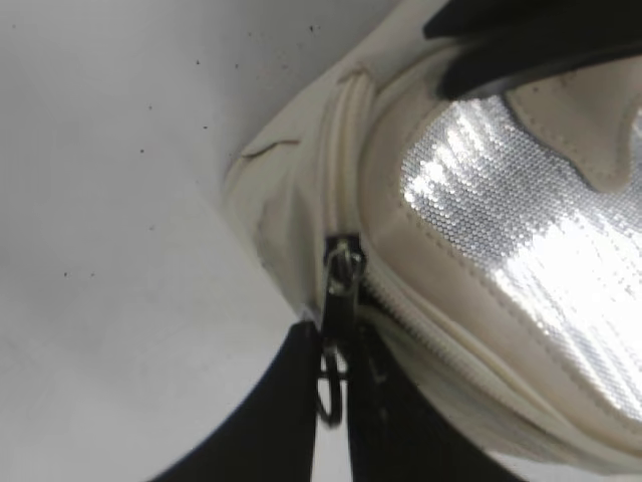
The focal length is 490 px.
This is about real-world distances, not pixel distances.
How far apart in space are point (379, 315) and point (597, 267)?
2.24 inches

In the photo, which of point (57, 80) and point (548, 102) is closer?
point (548, 102)

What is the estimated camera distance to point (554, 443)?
0.113 m

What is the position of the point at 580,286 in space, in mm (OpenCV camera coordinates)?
(61, 15, 117)

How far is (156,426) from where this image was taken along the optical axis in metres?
0.214

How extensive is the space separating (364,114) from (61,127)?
0.563 feet

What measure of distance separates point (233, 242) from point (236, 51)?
3.66 inches

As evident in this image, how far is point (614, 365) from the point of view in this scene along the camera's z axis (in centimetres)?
11.7

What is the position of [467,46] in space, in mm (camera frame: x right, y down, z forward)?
(29, -35, 97)

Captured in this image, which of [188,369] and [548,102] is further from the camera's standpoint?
[188,369]

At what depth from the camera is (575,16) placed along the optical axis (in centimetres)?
8.8

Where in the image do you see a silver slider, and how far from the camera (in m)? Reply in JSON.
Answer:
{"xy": [342, 270], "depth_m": 0.093}

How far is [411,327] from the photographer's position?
0.102 m

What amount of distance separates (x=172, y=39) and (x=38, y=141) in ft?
0.245

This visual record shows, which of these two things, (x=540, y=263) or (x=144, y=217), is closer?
(x=540, y=263)

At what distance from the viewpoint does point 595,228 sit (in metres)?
0.120

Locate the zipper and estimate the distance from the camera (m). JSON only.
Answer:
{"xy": [426, 323], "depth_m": 0.102}

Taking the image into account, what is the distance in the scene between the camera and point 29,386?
0.664ft

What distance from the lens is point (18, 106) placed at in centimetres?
21.2
